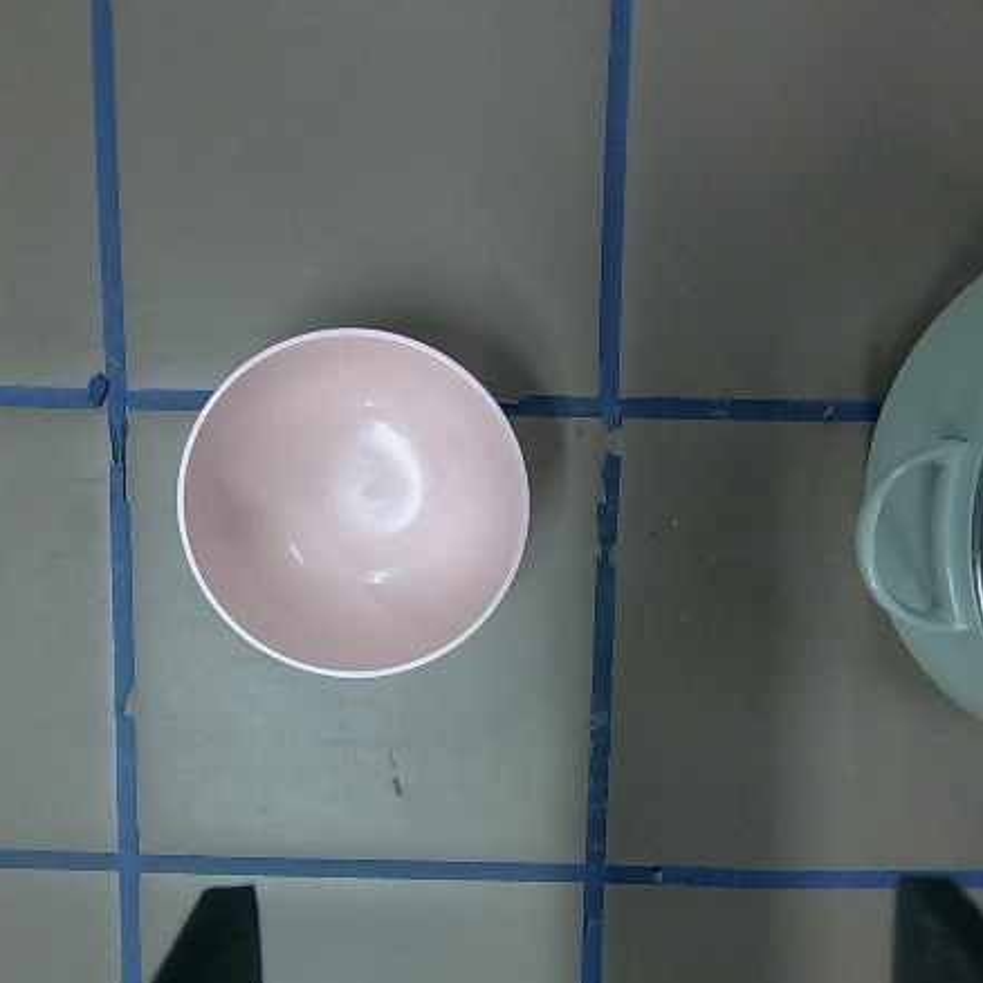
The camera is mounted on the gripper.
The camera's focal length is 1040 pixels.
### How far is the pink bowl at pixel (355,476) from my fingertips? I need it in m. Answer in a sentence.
Distance is 0.36 m.

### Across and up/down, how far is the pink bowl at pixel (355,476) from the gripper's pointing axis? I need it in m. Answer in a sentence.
Shift 0.08 m to the left and 0.05 m up.

